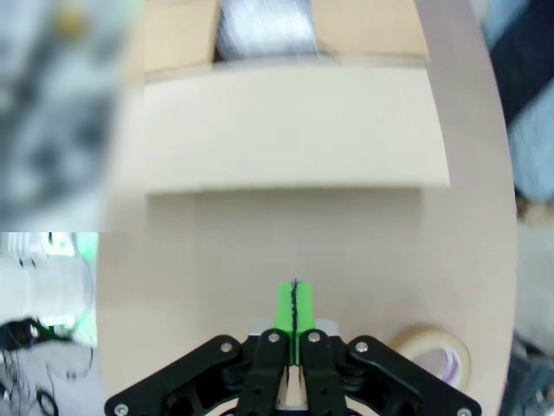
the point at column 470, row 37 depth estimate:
0.372 m.
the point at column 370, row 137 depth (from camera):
0.267 m.
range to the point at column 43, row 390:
1.319 m.
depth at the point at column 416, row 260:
0.353 m.
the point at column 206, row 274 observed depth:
0.382 m.
